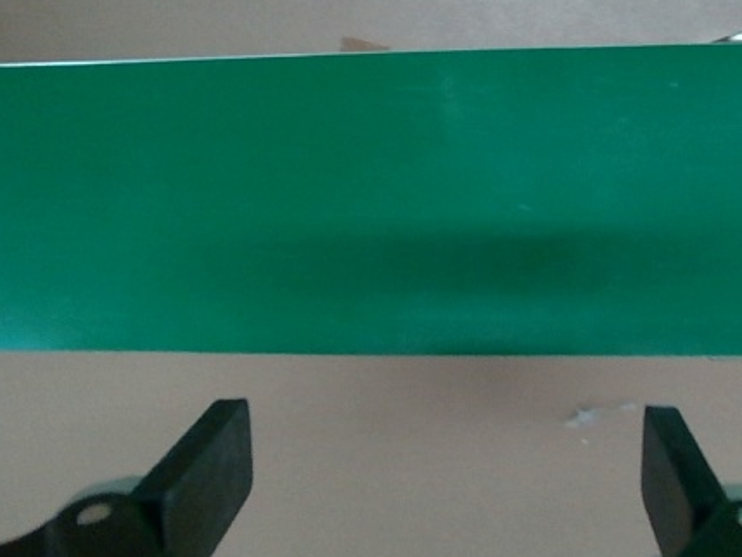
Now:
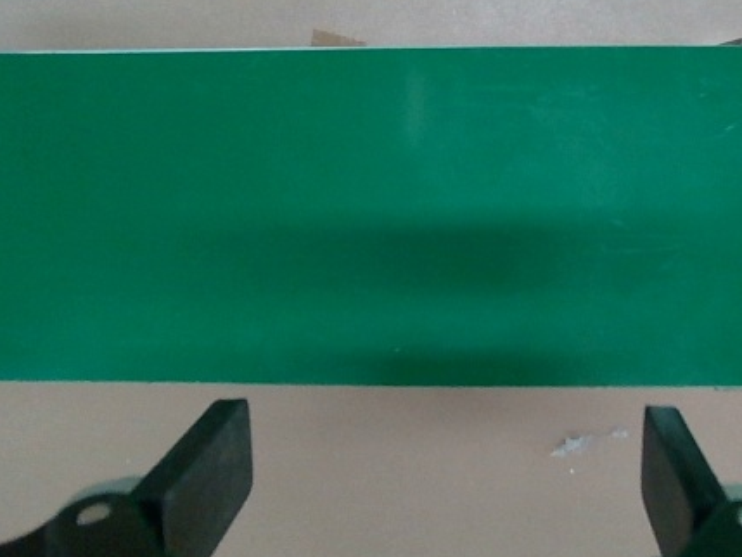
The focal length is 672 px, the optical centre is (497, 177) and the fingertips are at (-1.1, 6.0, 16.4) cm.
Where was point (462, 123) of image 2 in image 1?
[472, 120]
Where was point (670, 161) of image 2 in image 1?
[663, 152]
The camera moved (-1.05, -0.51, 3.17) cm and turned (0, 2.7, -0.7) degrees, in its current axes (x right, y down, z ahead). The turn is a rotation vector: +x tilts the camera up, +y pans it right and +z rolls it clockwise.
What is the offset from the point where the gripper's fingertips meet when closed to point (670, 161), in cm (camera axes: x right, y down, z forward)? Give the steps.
Match in image 1: (663, 152)
Lens distortion: small
Corrected for the turn = (663, 152) rotated by (0, -2.7, 0.7) degrees = (630, 154)
Parallax in x = 630 - 670 = -40 px
Pixels from centre = 630 - 497 = 133 px
Depth = (focal length × move right - pixels from centre × move ahead) / parallax = (672 × (-1.05) - 133 × 3.17) / (-40) = (-705.6 - 421.61) / (-40) = -1127.21 / (-40) = 28.2 cm
Right of the camera = (x - centre x) × depth / focal length = (670 - 497) × 28.2 / 672 = 7.3 cm
Down from the camera = (y - centre y) × depth / focal length = (161 - 177) × 28.2 / 672 = -0.7 cm
From the fingertips = (right, down, depth) - fingertips = (7.3, -0.7, 28.2) - (-1.1, 6.0, 16.4) = (8.4, -6.7, 11.8) cm
Between the fingers? no
